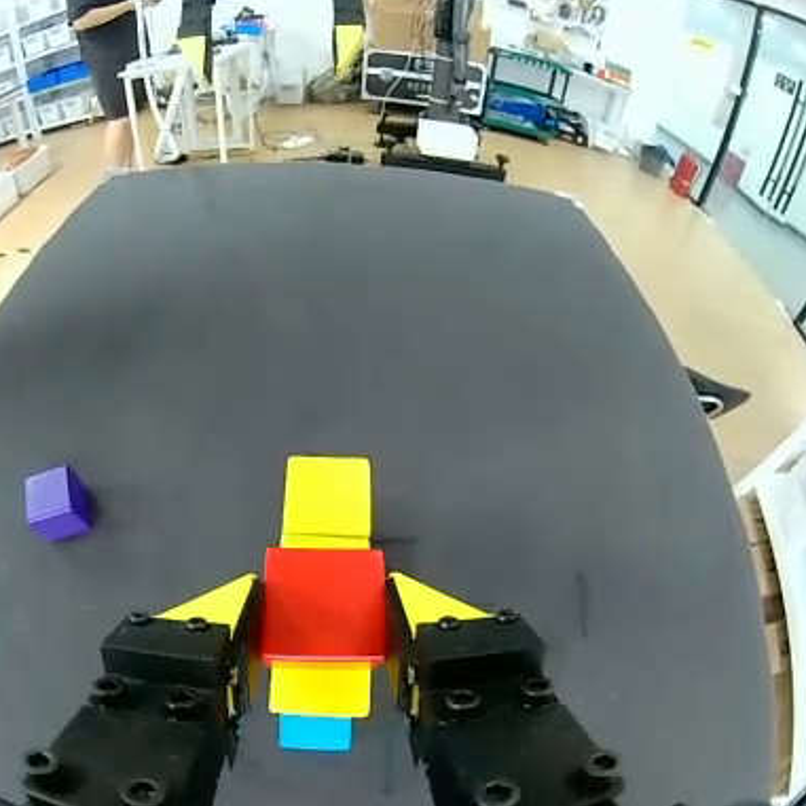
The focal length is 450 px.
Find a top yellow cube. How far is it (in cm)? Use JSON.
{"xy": [328, 491], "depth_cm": 15.6}
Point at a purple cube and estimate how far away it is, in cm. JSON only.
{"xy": [56, 496], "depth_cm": 20.9}
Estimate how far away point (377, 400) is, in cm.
29.1
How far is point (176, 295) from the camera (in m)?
0.350
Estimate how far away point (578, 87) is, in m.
2.631
